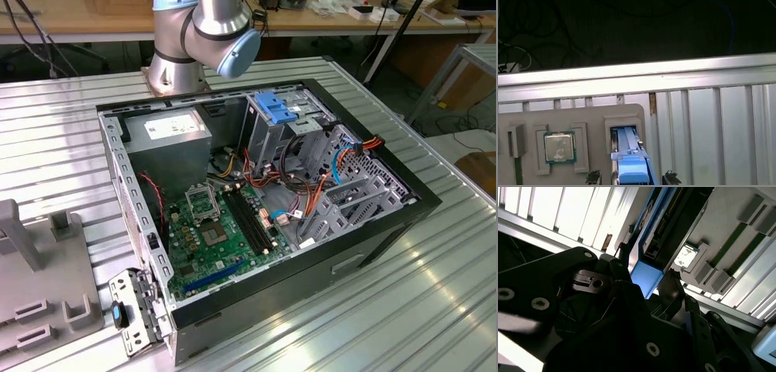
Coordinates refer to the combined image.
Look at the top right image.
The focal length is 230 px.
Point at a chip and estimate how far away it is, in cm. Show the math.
Location: (559, 147)
Edges: (544, 148), (575, 146)
Size in the image = √((575 - 544)² + (148 - 146)²) = 31 px
True size ≈ 3.6 cm
Depth = focal length × true size / size in the image = 230 × 3.6 / 31 = 26.7 cm
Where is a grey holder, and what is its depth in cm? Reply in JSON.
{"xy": [510, 121], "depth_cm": 27.8}
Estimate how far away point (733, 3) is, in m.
1.09
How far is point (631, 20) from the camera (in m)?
1.10
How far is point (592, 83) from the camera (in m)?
0.29
